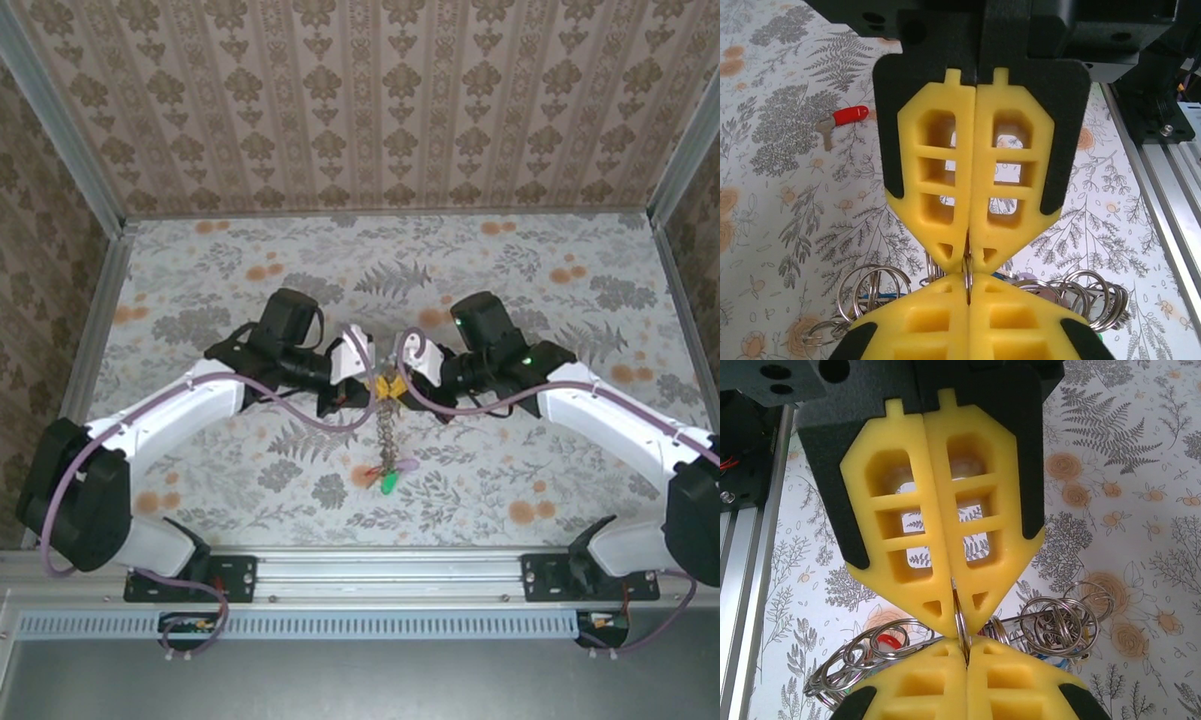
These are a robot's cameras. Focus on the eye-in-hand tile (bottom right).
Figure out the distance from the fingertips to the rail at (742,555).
The rail at (742,555) is 30.8 centimeters away.
